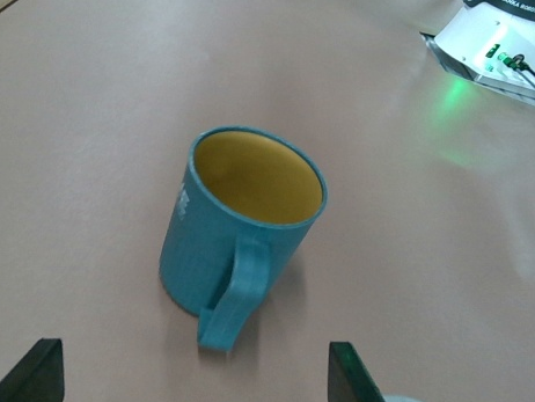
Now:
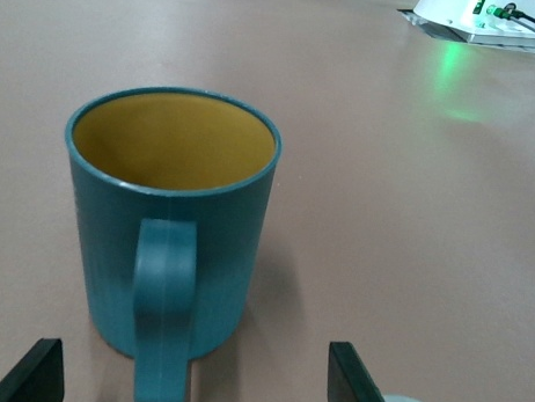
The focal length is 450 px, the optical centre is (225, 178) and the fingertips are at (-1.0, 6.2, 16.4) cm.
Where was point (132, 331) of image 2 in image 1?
[205, 298]
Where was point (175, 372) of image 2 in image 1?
[234, 331]
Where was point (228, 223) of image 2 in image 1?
[285, 245]
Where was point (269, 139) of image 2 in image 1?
[319, 189]
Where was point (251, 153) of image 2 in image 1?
[306, 196]
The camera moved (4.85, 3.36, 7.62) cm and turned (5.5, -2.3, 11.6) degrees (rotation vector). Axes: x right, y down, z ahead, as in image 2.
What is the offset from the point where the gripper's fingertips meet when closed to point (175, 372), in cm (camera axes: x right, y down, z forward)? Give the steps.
Same point in image 1: (234, 331)
Lens distortion: small
Corrected for the turn = (234, 331) rotated by (-5.5, 2.3, -11.6) degrees = (289, 374)
Parallax in x = 289 − 175 = 114 px
Pixels from centre = 289 − 225 = 64 px
Depth = (focal length × move right − pixels from centre × move ahead) / parallax = (450 × 4.85 − 64 × 7.62) / 114 = (2182.5 − 487.68) / 114 = 1694.82 / 114 = 14.9 cm
Right of the camera = (x − centre x) × depth / focal length = (175 − 225) × 14.9 / 450 = -1.7 cm
Down from the camera = (y − centre y) × depth / focal length = (372 − 178) × 14.9 / 450 = 6.4 cm
From the fingertips = (right, down, depth) − fingertips = (-1.7, 6.4, 14.9) − (-1.0, 6.2, 16.4) = (-0.7, 0.2, -1.5) cm
Would the fingertips close on that exact spot? yes
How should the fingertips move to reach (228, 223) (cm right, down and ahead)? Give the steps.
Same point in image 1: (285, 245)
Lens distortion: small
Corrected for the turn = (285, 245) rotated by (-5.5, 2.3, -11.6) degrees = (322, 275)
Parallax in x = 322 − 228 = 94 px
Pixels from centre = 322 − 225 = 97 px
Depth = (focal length × move right − pixels from centre × move ahead) / parallax = (450 × 4.85 − 97 × 7.62) / 94 = (2182.5 − 739.14) / 94 = 1443.36 / 94 = 15.4 cm
Right of the camera = (x − centre x) × depth / focal length = (228 − 225) × 15.4 / 450 = 0.1 cm
Down from the camera = (y − centre y) × depth / focal length = (223 − 178) × 15.4 / 450 = 1.5 cm
From the fingertips = (right, down, depth) − fingertips = (0.1, 1.5, 15.4) − (-1.0, 6.2, 16.4) = (1.1, -4.7, -1.0) cm
Would the fingertips close on that exact spot? no
